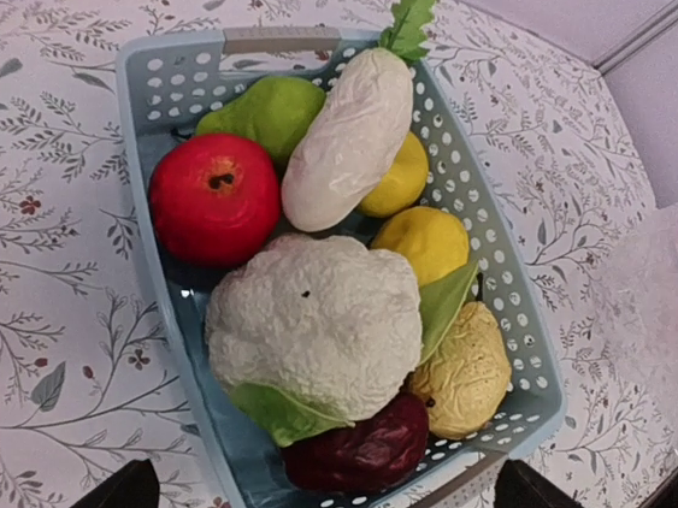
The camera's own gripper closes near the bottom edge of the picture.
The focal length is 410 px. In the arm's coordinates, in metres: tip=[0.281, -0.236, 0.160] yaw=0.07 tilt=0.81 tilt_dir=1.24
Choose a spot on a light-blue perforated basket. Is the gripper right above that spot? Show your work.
Light-blue perforated basket: at (142, 98)
Where the gripper would land: (229, 433)
Offset right in the picture ~ -0.077 m
Offset up in the picture ~ 0.193 m
Picture right, in the arm's axes = (cos(yaw), sin(yaw)) = (cos(0.07), sin(0.07)) = (0.998, 0.070)
Picture up, in the arm's axes = (-sin(yaw), cos(yaw)) = (-0.070, 0.998)
Move = offset right * picture right + offset up * picture up = -0.077 * (0.998, 0.070) + 0.193 * (-0.070, 0.998) = (-0.090, 0.187) m
Goal = tip + move = (0.281, -0.236) + (-0.090, 0.187) = (0.191, -0.049) m
Length of the move = sqrt((-0.090)**2 + 0.187**2) = 0.208 m
Lined up (within 0.02 m)? 0.208 >= 0.02, so no
